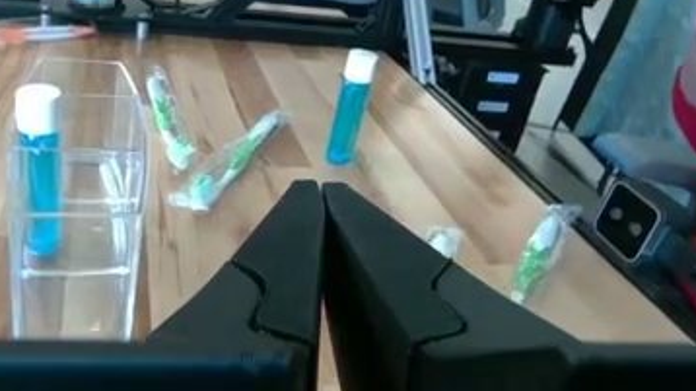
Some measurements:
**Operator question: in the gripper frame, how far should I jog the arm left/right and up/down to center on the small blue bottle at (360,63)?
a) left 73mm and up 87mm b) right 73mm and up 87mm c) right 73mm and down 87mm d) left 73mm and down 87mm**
c)

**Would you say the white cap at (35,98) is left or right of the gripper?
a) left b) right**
a)

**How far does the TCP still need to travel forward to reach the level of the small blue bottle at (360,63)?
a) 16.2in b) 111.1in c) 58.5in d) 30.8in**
a)

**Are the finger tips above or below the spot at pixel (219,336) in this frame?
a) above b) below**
a)

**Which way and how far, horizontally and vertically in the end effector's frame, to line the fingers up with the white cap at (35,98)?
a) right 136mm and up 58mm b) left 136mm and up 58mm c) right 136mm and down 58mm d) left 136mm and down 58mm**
d)

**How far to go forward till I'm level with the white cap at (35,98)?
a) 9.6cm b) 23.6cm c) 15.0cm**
b)

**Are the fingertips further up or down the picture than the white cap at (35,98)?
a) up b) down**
b)

